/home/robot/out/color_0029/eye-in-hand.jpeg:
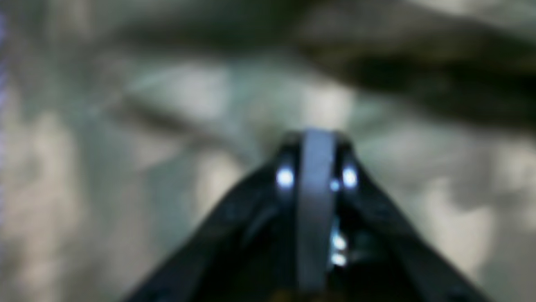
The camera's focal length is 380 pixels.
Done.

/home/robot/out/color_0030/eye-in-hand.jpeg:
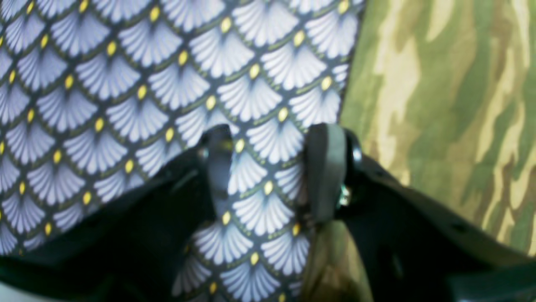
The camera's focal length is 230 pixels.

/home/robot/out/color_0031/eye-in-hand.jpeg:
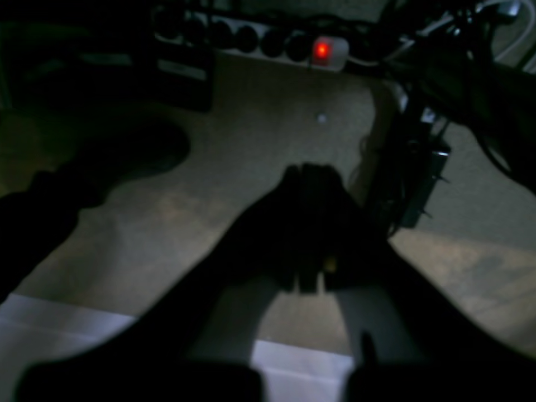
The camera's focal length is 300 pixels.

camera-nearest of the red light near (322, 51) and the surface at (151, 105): The red light near (322, 51)
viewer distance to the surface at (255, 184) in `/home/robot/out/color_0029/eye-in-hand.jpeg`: 4 inches
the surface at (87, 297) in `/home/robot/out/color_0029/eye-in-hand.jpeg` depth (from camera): 5 inches
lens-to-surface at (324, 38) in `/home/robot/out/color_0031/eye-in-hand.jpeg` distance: 18 inches
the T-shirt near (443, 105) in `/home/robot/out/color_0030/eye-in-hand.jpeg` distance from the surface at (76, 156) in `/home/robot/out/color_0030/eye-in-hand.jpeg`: 8 inches
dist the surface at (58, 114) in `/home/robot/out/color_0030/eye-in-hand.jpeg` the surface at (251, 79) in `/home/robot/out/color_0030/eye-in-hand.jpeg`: 4 inches
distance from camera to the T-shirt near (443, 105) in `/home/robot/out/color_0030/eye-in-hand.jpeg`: 5 inches
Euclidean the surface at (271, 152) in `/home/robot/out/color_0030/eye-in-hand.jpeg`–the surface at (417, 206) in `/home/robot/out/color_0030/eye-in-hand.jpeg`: 3 inches
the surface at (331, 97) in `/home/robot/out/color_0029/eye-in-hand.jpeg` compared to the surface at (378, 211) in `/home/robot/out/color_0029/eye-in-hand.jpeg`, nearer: The surface at (378, 211) in `/home/robot/out/color_0029/eye-in-hand.jpeg`
